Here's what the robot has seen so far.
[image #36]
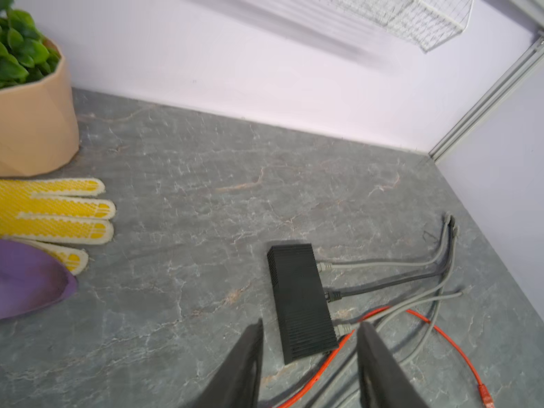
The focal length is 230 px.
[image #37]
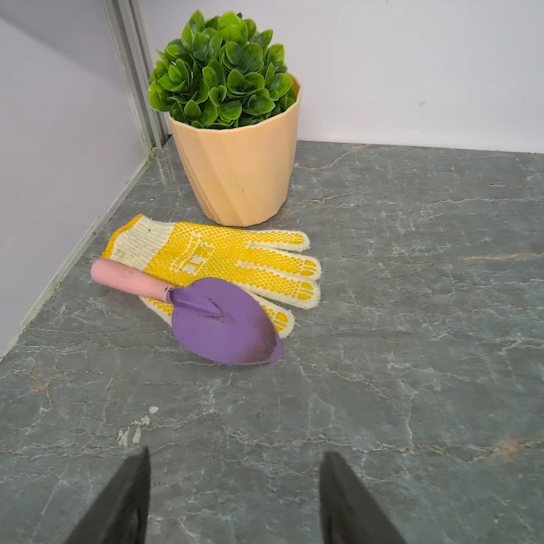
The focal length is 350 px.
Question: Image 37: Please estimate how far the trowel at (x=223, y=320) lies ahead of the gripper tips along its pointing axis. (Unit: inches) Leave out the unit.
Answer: 7.6

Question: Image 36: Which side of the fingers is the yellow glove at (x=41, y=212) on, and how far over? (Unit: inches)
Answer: 12.1 to the left

